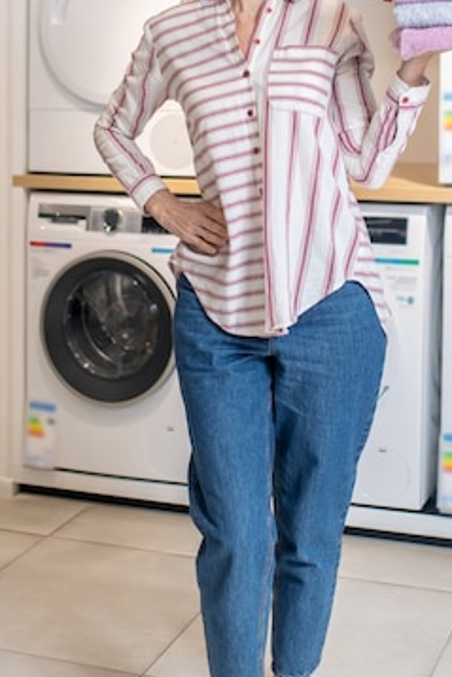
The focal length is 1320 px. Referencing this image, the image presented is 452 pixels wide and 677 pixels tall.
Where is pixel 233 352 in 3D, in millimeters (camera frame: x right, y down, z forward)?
(12, 21, 2013)

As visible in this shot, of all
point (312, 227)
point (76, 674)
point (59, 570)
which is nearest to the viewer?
point (312, 227)

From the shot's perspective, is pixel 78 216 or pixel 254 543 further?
pixel 78 216

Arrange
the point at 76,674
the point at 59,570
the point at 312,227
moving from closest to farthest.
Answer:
the point at 312,227 → the point at 76,674 → the point at 59,570

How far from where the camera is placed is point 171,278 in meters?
3.51

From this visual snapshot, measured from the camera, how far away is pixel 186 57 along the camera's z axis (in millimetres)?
2069

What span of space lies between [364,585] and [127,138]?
132 cm

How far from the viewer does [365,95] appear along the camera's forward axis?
80.9 inches

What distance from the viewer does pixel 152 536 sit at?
136 inches

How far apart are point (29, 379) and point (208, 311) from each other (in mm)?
1802

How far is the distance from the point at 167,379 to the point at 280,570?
4.83 ft

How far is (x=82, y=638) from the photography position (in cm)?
280

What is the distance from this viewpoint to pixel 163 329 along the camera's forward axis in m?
3.55

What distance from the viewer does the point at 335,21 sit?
201cm

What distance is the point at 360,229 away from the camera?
2.05 metres

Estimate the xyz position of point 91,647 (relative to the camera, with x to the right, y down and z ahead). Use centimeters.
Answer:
(-27, 63, 275)

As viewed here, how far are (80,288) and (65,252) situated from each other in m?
0.11

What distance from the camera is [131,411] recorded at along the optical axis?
363 centimetres

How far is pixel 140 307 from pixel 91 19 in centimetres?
79

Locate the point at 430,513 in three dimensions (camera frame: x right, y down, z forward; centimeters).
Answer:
(52, 45, 339)

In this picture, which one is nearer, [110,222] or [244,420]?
[244,420]

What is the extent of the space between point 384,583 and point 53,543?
2.81 feet

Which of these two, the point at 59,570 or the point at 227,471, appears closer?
the point at 227,471
